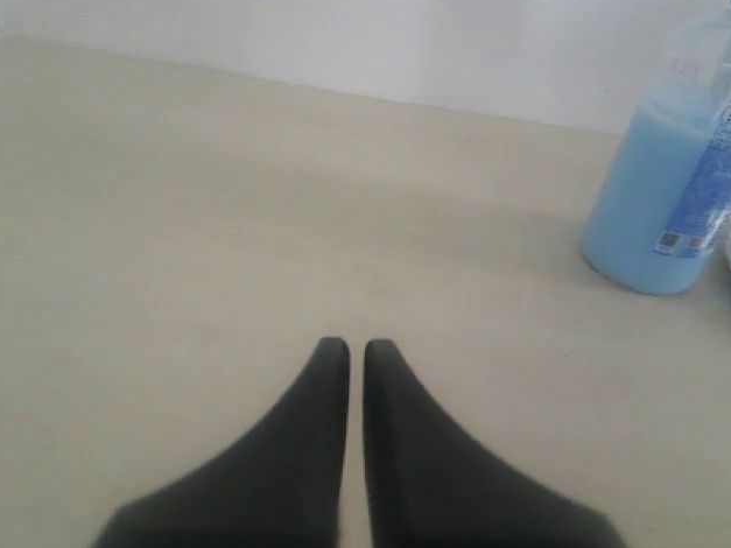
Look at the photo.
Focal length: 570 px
The Euclidean distance from the spot at (497, 359) to the blue bottle at (672, 180) measures 16.5 centimetres.
The photo places the blue bottle at (672, 180) at a depth of 37.0 centimetres.
The range from the camera to the spot at (625, 332) is 37.5 centimetres.
Between the spot at (315, 55) and the spot at (178, 267), the one that lies farther from the camera is the spot at (315, 55).
